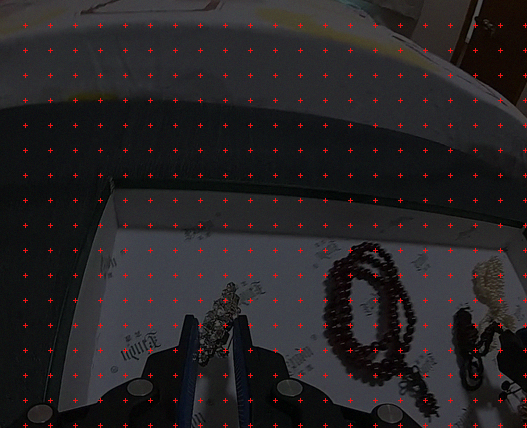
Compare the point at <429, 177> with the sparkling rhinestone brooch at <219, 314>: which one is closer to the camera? The sparkling rhinestone brooch at <219, 314>
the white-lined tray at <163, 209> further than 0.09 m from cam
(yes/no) Yes
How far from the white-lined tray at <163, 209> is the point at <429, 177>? 0.278 m
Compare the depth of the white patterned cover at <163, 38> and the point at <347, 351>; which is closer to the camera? The point at <347, 351>
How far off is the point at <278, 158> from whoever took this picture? 0.273 m
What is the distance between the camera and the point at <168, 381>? 0.074 m
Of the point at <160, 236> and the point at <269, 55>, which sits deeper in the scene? The point at <269, 55>
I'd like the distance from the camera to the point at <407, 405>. 0.131 m
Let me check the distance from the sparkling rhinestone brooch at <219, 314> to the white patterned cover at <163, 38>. 0.312 m
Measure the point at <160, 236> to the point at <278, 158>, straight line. 0.135 m
